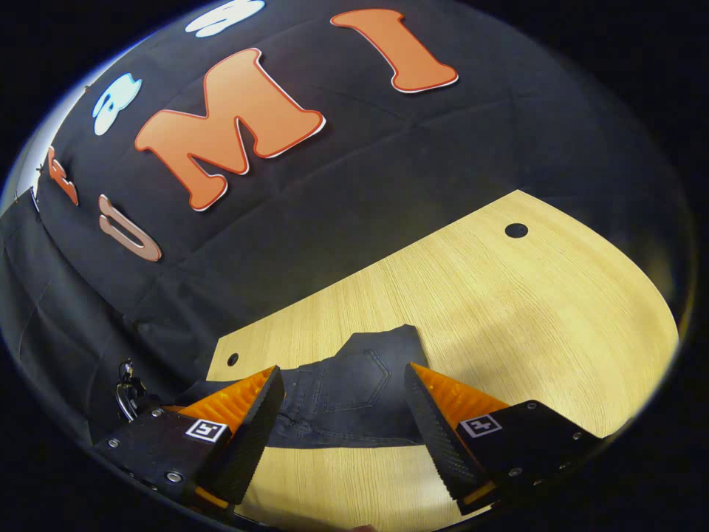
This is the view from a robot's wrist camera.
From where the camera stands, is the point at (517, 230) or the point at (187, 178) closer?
the point at (187, 178)
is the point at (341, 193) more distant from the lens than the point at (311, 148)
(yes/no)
yes
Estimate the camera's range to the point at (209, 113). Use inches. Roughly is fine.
roughly 12 in
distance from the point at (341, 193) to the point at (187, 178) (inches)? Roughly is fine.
roughly 13 in
